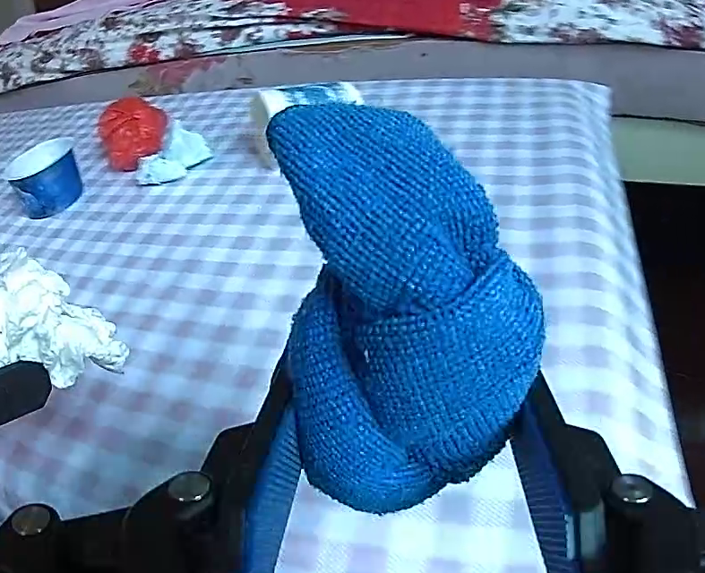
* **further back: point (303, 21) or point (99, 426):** Point (303, 21).
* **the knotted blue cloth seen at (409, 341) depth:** 90 mm.
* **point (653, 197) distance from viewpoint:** 1042 mm.
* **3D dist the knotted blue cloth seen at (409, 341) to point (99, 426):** 241 mm.
